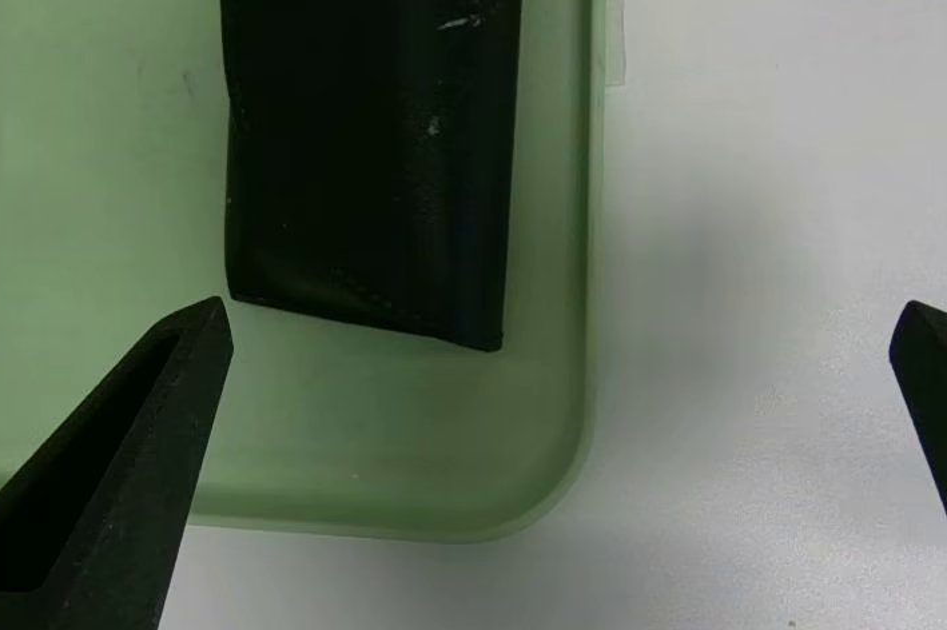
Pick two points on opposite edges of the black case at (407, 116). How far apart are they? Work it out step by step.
Real span ≈ 6.3 cm
Endpoints: (231, 116), (513, 116)
Span in pixels = 513 - 231 = 282 px
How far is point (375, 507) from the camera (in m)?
0.225
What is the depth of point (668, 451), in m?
0.211
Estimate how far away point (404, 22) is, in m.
0.173
